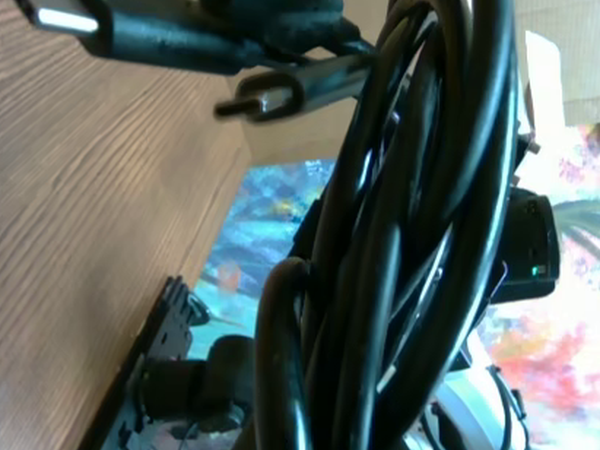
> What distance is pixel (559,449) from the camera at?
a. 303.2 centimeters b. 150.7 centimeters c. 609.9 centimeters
b
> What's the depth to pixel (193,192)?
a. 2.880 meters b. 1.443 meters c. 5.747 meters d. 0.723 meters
d
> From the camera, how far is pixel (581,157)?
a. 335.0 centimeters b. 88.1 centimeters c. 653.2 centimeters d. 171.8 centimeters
b
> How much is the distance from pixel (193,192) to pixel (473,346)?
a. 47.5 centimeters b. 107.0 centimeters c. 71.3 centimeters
a
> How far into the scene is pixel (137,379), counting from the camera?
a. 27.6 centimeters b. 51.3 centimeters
b
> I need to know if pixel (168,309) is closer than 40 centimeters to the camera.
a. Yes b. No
b
